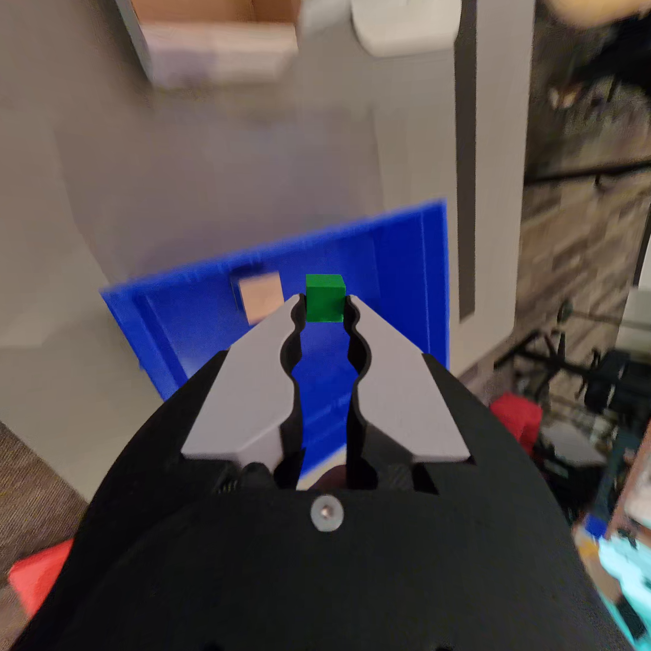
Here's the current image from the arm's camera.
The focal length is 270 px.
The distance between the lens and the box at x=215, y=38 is 0.179 meters.
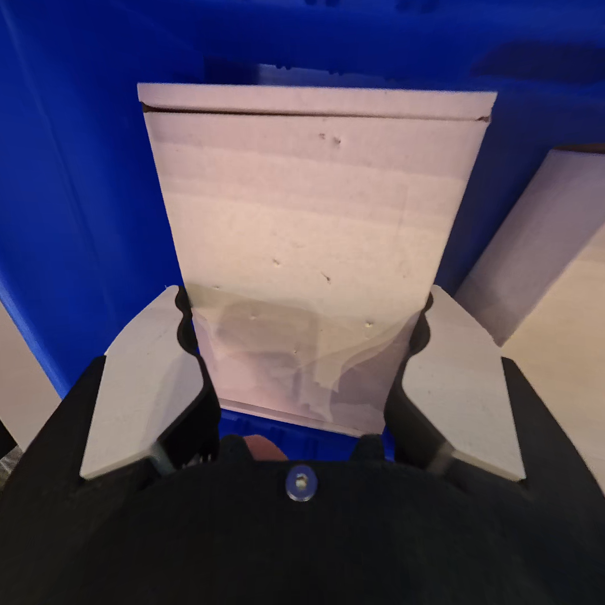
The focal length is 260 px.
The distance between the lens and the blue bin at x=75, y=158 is 0.082 meters.
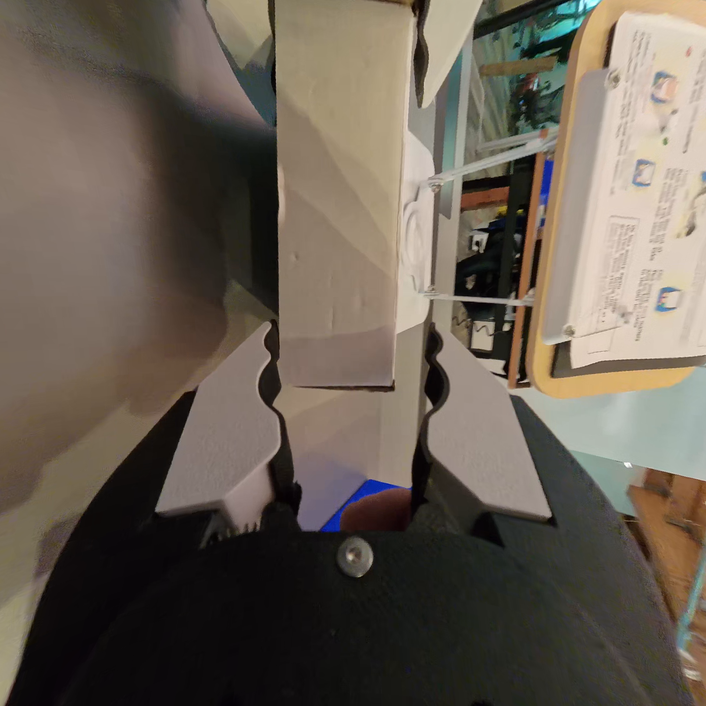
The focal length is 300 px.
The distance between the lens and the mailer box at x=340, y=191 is 0.119 meters.
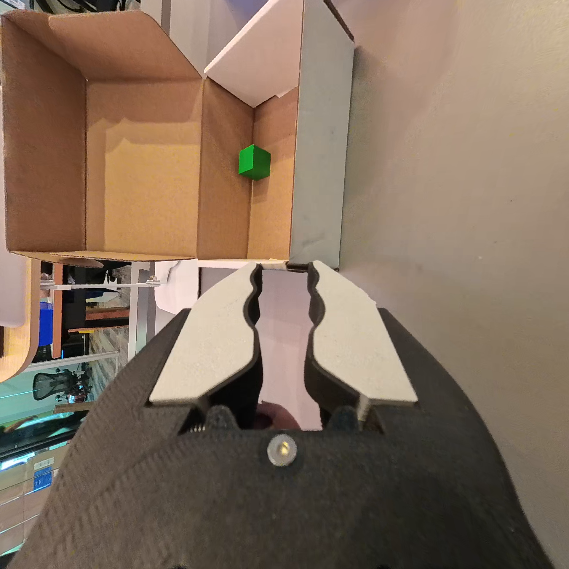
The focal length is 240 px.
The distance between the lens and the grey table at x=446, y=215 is 0.124 meters.
